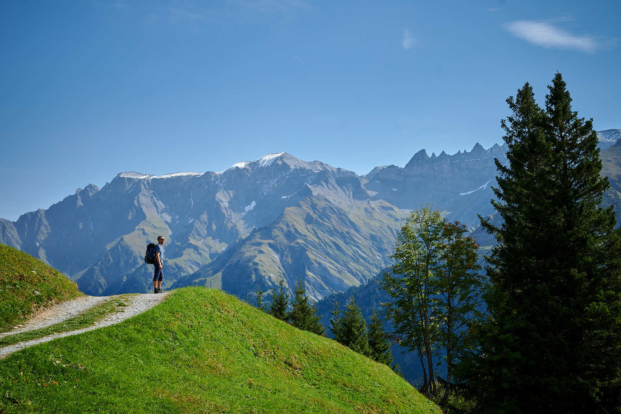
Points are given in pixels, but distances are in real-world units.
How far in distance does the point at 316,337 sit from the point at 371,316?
29.5 m

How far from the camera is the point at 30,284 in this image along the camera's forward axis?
68.0 feet

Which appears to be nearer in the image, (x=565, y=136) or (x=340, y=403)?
(x=340, y=403)

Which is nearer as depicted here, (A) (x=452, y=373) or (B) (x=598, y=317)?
(B) (x=598, y=317)

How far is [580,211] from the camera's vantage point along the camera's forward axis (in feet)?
75.0

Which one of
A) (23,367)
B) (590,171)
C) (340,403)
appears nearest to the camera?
(23,367)

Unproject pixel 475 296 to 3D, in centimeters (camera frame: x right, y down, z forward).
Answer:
(1488, 805, 2972)

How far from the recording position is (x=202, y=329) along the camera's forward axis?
19672 mm

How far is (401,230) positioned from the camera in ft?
112

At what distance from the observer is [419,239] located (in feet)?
112

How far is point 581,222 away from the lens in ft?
74.9

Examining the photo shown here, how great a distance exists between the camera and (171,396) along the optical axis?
13227 mm

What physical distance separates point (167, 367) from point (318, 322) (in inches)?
1953

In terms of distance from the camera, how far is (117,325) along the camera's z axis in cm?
1639

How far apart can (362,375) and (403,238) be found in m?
14.4

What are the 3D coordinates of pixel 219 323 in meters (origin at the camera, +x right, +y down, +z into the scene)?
(-5.89, 7.52, 21.36)

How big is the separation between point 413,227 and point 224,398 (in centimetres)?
2573

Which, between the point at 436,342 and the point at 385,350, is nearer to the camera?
the point at 436,342

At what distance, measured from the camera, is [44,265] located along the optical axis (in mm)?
24891

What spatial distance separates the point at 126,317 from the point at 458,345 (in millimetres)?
26610

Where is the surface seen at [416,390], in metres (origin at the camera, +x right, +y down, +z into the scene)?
(9.64, 16.58, 29.92)

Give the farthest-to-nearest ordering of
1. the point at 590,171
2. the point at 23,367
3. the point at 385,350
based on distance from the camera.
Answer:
the point at 385,350 > the point at 590,171 > the point at 23,367

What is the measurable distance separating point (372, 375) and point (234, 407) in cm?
1433
